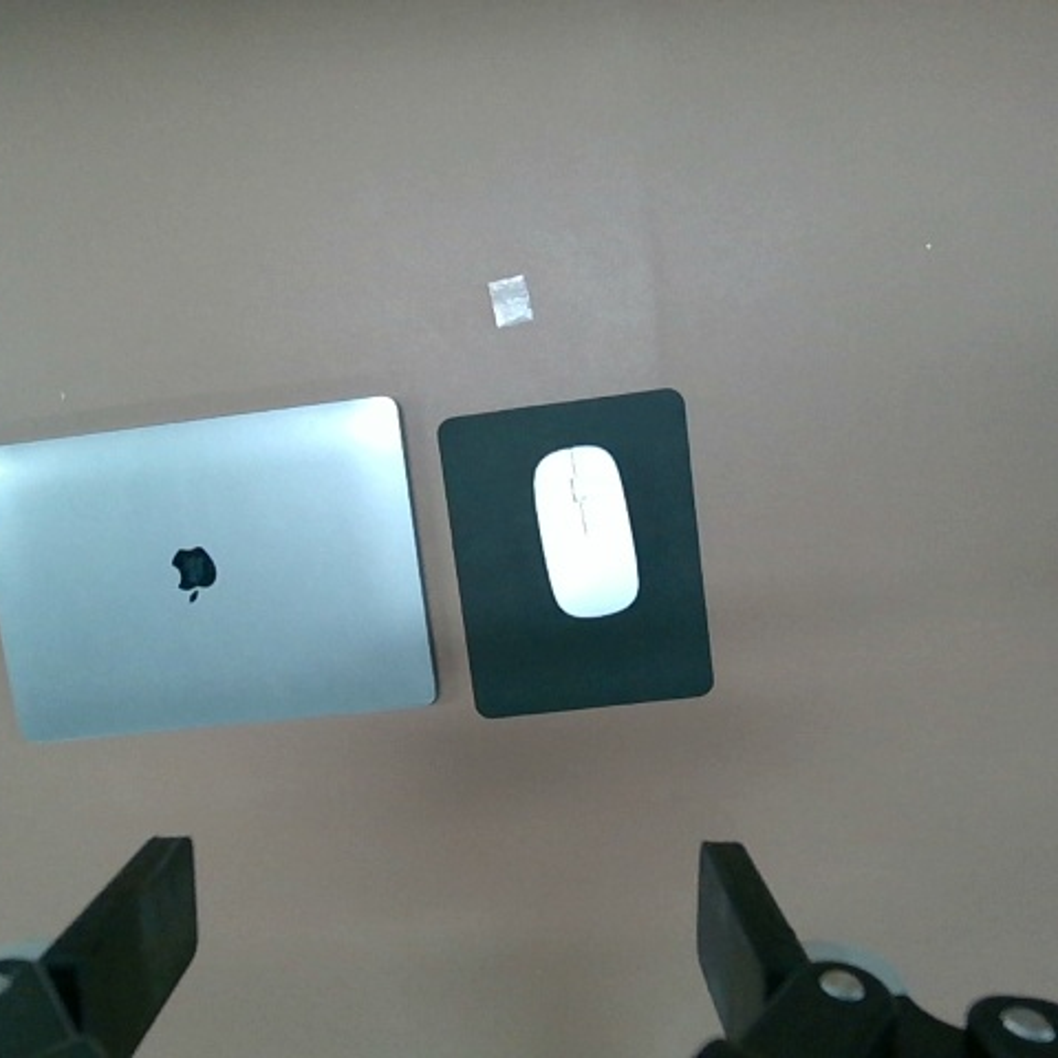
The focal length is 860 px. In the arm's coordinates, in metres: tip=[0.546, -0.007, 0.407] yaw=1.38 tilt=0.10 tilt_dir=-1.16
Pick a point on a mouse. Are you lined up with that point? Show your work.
Mouse: pixel (585, 532)
Going straight down, the gripper lands at: (541, 539)
Offset right in the picture ~ 0.029 m
Offset up in the picture ~ 0.005 m
Picture right, in the arm's axes = (cos(yaw), sin(yaw)) = (cos(1.38), sin(1.38)) = (0.190, 0.982)
Picture up, in the arm's axes = (-sin(yaw), cos(yaw)) = (-0.982, 0.190)
Move = offset right * picture right + offset up * picture up = 0.029 * (0.190, 0.982) + 0.005 * (-0.982, 0.190) = (0.001, 0.029) m
Target = tip + move = (0.546, -0.007) + (0.001, 0.029) = (0.547, 0.022) m
Length of the move = sqrt(0.001**2 + 0.029**2) = 0.029 m
Lined up (within 0.02 m)? 0.029 >= 0.02, so no
